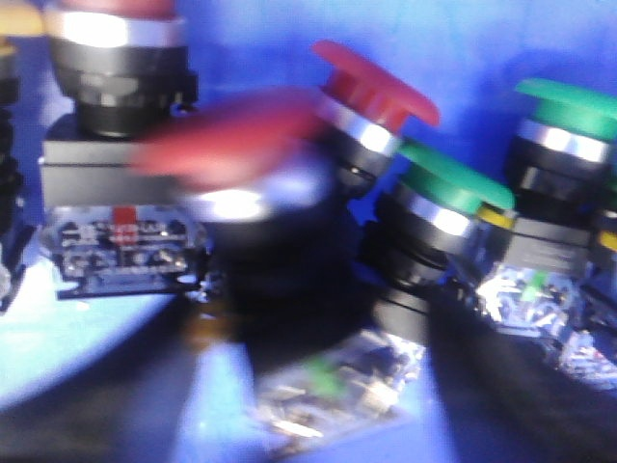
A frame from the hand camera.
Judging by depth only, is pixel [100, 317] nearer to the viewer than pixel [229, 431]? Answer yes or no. yes
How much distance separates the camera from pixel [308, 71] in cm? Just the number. 14.1
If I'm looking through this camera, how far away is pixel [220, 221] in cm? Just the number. 9.6
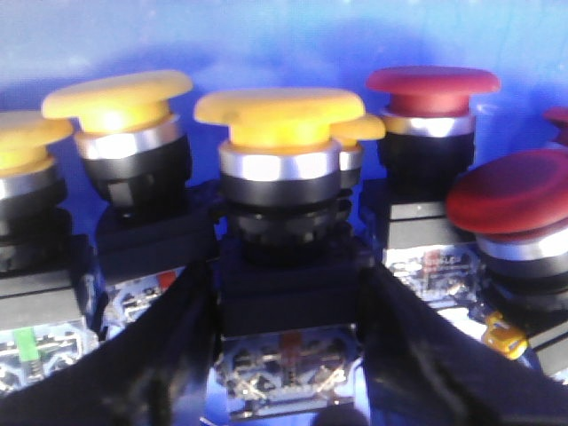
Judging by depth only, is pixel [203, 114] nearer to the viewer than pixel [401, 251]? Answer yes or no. yes
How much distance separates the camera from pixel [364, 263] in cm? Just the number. 10.9
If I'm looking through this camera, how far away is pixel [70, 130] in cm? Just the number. 11.8
